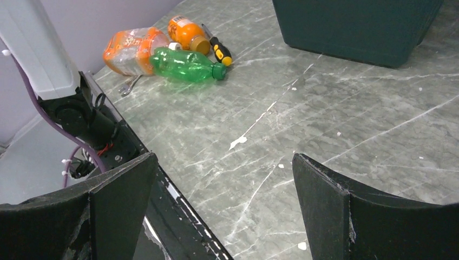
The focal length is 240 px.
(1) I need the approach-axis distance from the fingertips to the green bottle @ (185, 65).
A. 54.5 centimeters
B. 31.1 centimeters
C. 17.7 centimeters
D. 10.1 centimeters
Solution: B
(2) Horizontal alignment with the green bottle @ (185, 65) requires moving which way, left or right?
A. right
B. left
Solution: B
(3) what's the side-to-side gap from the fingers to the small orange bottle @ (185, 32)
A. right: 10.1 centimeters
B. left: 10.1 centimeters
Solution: B
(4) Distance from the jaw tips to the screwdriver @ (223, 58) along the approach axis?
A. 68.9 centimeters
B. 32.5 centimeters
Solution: B
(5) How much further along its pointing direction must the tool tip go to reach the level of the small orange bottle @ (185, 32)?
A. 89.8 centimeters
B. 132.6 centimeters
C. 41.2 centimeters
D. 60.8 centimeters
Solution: C
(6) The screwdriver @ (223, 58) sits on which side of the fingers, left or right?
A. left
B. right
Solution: A
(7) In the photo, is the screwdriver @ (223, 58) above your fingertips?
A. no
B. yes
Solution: B
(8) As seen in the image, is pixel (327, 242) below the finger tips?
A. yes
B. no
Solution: A
